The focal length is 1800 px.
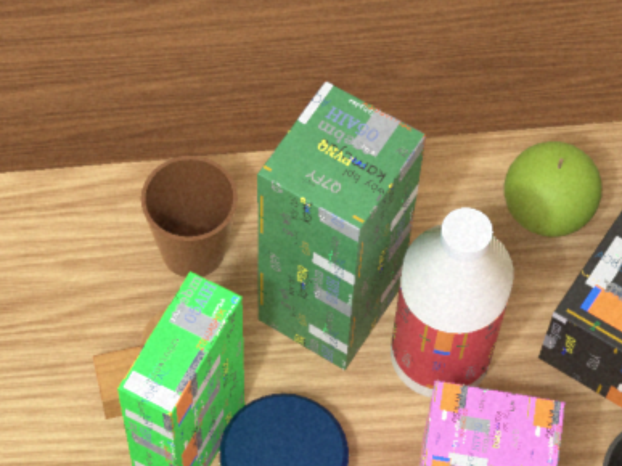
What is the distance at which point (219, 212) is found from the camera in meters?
1.265

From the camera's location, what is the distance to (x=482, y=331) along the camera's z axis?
1.149m

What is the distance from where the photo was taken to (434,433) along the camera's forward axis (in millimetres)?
1125

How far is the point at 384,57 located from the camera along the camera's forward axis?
7.111 ft

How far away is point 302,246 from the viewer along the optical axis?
3.677 ft

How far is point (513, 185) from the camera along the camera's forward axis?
1.262 m

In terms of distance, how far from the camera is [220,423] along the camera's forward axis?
1181mm

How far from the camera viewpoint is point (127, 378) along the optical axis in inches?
41.25
